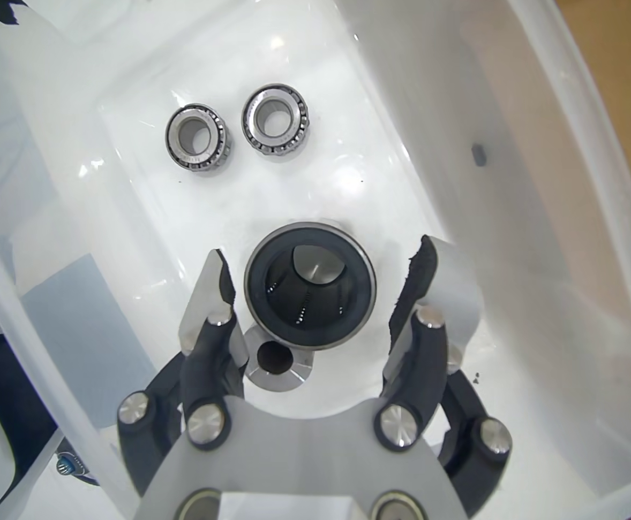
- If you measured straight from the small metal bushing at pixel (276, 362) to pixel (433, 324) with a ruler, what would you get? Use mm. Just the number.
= 79
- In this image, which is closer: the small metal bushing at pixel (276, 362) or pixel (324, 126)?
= small metal bushing at pixel (276, 362)
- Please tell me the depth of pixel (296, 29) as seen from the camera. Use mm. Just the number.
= 139
